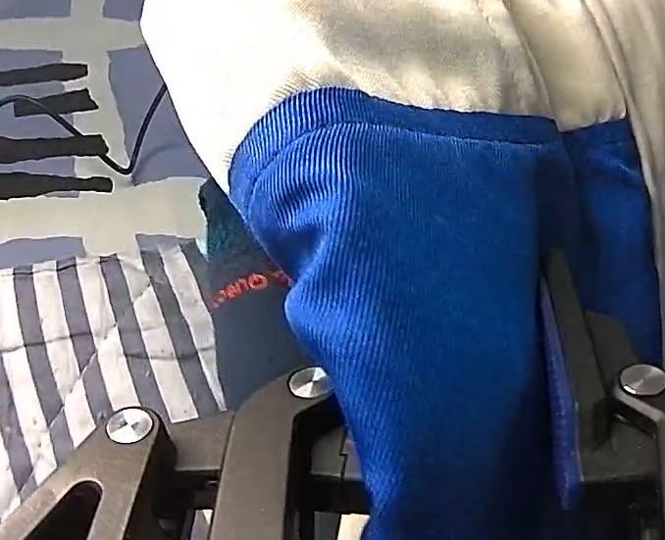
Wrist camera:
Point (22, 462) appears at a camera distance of 225 millimeters.
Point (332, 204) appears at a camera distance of 87 millimeters.
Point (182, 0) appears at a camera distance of 105 millimeters.
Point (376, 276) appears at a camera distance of 85 millimeters.
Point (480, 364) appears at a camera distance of 86 millimeters.
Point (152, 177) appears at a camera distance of 332 millimeters.
